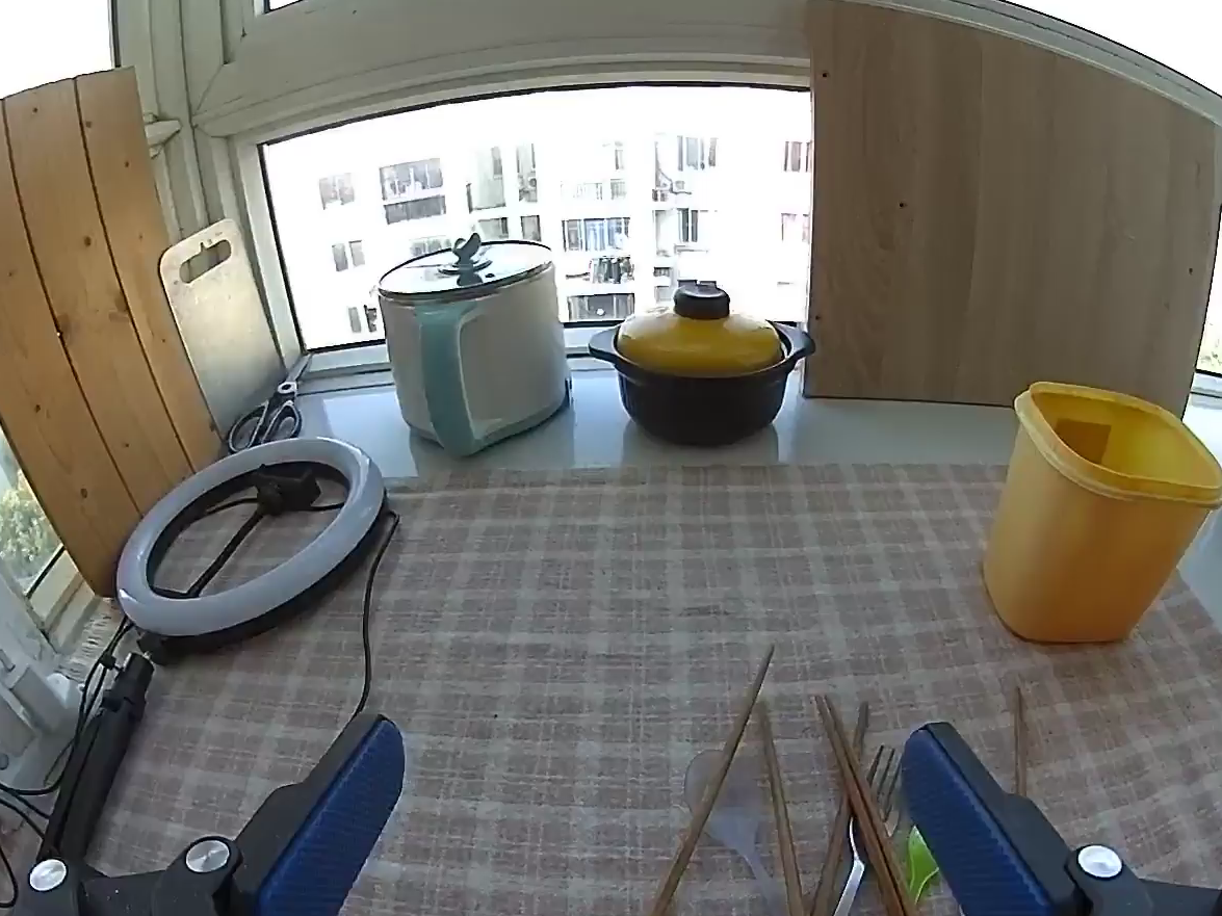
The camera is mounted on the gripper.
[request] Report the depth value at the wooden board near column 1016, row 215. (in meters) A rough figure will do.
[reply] ~0.51 m
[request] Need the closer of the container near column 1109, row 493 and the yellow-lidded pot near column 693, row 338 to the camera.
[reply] the container
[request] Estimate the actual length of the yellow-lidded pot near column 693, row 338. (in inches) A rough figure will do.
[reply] ~5 in
